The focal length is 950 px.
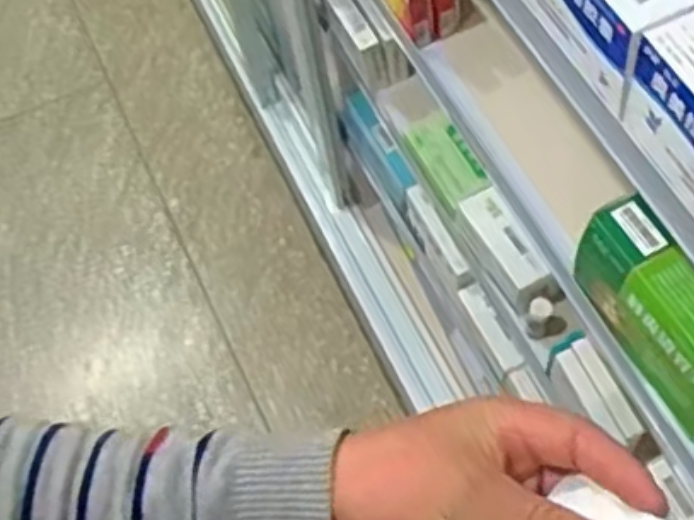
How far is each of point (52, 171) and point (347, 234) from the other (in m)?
0.60

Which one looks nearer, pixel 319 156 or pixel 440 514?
pixel 440 514

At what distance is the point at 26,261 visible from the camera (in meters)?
1.74

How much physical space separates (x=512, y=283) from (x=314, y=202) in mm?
707

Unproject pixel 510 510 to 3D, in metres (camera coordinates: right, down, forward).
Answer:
(0.064, 0.097, 0.372)

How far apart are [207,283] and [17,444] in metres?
1.27

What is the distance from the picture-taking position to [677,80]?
472 mm

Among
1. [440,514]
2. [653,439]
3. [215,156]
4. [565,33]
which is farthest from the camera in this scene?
[215,156]

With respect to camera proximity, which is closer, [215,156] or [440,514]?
[440,514]

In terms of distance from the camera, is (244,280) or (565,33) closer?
(565,33)

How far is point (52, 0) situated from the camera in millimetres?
1982

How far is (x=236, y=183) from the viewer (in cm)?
176.9

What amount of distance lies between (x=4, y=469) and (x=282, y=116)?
1322mm

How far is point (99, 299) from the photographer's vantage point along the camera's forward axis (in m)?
1.69

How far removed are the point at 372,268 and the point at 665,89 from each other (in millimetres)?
1130

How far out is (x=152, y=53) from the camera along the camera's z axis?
184.8 cm

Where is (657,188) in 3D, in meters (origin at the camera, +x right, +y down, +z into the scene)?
(0.190, -0.044, 0.569)

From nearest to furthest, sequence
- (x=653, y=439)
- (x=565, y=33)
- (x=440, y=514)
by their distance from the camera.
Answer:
(x=440, y=514) < (x=565, y=33) < (x=653, y=439)

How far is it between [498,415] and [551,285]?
602mm

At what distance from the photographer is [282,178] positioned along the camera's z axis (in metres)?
1.76

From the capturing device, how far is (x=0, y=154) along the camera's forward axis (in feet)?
6.06

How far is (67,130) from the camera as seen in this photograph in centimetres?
182.9

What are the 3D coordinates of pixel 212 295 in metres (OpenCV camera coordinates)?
(-0.232, 0.061, 1.686)
